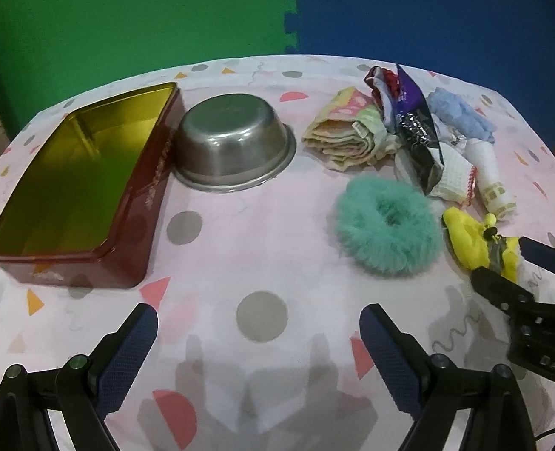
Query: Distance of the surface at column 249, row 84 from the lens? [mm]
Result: roughly 343 mm
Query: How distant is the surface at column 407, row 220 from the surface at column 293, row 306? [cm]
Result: roughly 9.9 cm
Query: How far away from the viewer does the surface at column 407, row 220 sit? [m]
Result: roughly 0.170 m
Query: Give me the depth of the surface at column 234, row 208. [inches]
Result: roughly 8.3 in
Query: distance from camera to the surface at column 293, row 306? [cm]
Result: roughly 16.1 cm
